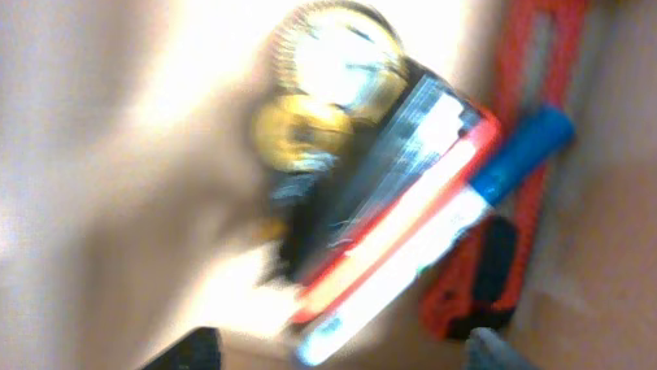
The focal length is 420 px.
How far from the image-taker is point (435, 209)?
0.161 metres

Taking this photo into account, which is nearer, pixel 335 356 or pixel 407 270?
pixel 407 270

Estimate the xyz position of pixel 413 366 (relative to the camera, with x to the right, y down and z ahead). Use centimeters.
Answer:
(3.9, 8.4, 19.0)

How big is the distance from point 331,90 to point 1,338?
7.91 inches

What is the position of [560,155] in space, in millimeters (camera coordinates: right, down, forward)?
(95, -12, 169)

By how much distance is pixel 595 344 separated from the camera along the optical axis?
4.84 inches

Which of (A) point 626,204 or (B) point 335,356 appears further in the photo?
(B) point 335,356

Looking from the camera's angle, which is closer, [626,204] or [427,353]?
[626,204]

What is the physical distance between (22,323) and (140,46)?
0.481ft

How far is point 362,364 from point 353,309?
0.121ft

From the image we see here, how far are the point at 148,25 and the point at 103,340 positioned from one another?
0.147 metres

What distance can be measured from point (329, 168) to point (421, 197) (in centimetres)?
3.8

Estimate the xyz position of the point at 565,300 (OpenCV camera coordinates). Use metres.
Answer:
(0.084, 0.041, 0.145)

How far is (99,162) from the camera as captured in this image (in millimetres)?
184

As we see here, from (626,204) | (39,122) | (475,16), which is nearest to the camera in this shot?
(626,204)

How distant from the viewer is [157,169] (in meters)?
0.183

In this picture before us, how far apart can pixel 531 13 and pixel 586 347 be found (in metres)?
0.119

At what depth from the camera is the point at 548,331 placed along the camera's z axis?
150 millimetres

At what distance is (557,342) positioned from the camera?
143 millimetres

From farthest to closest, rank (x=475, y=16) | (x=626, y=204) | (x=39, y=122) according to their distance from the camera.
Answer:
(x=39, y=122), (x=475, y=16), (x=626, y=204)

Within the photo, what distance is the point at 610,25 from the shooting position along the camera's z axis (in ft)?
0.516

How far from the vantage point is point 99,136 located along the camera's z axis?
182 mm

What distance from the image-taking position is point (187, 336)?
0.084m
